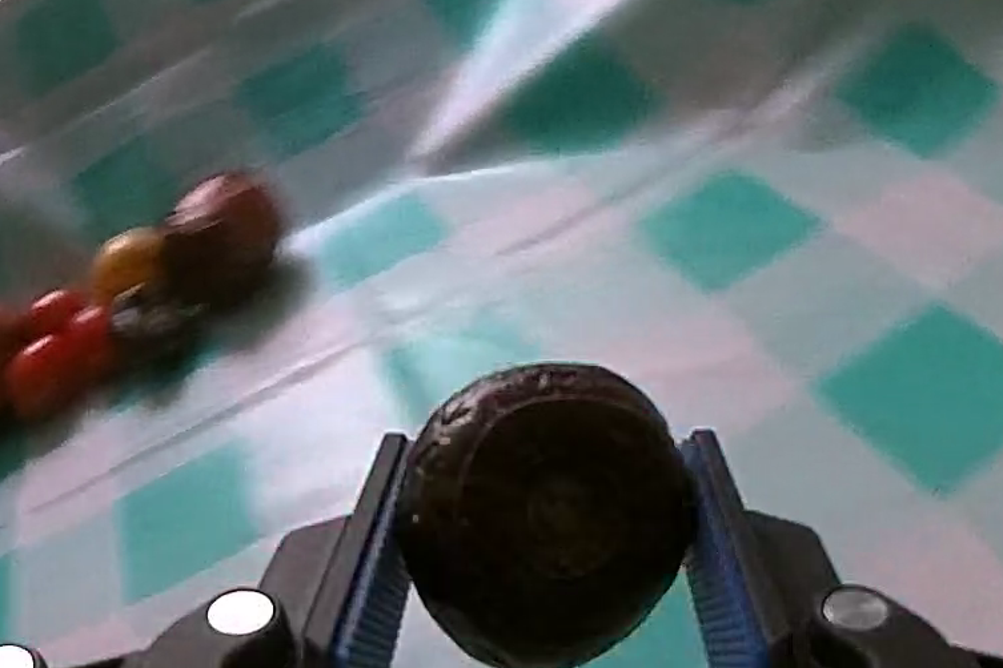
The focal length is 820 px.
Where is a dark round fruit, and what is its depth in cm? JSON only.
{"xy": [552, 520], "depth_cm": 10.0}
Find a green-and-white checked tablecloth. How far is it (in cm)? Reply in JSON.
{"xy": [891, 248], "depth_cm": 27.4}
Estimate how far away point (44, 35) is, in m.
0.405
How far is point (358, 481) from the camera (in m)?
0.257
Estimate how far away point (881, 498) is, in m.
0.201
